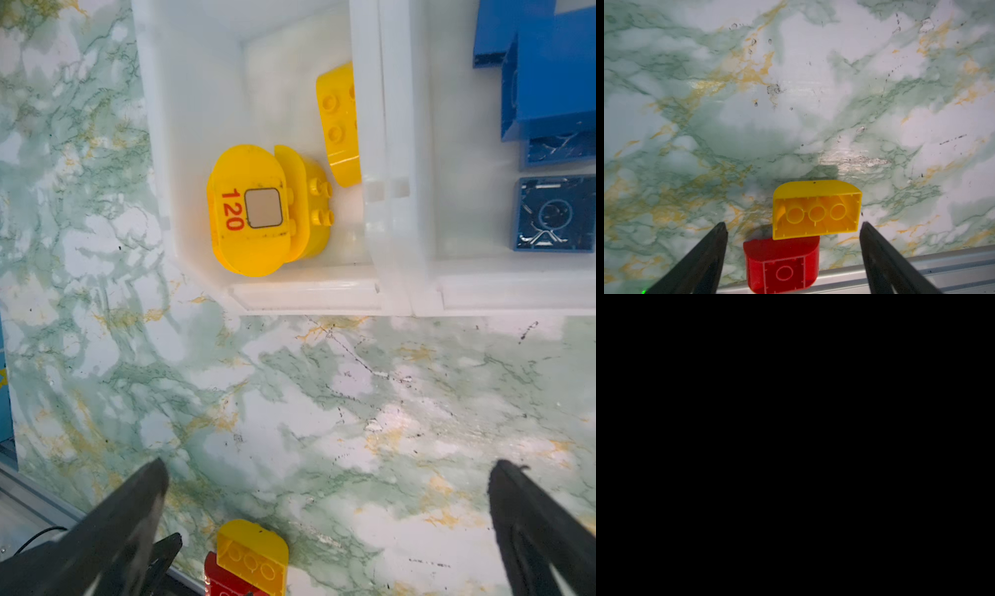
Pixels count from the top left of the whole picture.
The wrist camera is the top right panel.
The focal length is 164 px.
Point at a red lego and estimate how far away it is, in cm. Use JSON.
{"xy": [781, 264], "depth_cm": 12.5}
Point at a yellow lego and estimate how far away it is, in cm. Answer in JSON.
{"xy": [816, 208], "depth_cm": 12.1}
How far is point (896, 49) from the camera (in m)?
0.123
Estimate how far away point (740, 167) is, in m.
0.125
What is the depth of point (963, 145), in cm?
15.1
